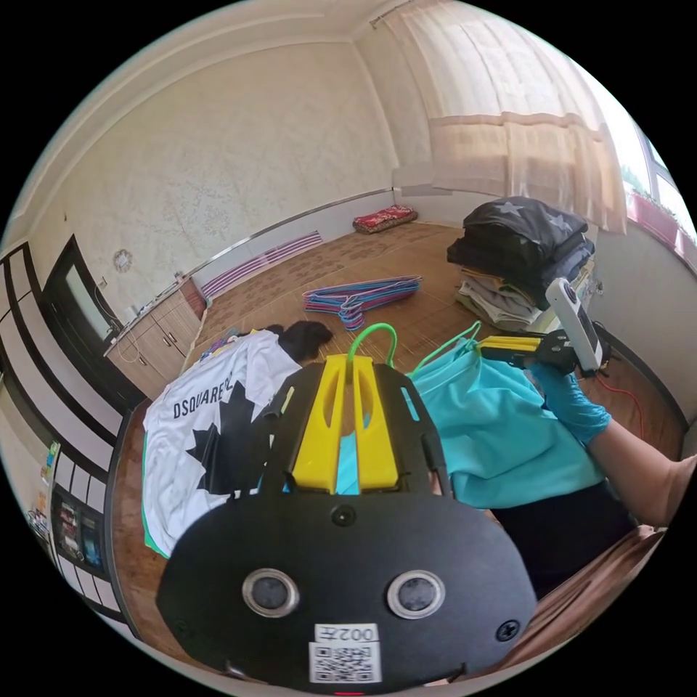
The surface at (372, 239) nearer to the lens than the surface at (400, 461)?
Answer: no
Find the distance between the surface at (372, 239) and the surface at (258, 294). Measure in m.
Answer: About 1.09 m, straight-line.
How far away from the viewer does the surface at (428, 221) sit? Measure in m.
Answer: About 1.78 m.
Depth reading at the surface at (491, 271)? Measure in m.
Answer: 0.46 m from the camera.
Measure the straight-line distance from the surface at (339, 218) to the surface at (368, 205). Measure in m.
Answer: About 0.41 m apart.
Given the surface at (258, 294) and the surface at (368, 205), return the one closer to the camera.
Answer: The closer one is the surface at (258, 294).
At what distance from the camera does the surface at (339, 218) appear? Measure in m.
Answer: It's about 2.01 m away.
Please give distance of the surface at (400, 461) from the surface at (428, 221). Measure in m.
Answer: Estimated: 2.36 m.
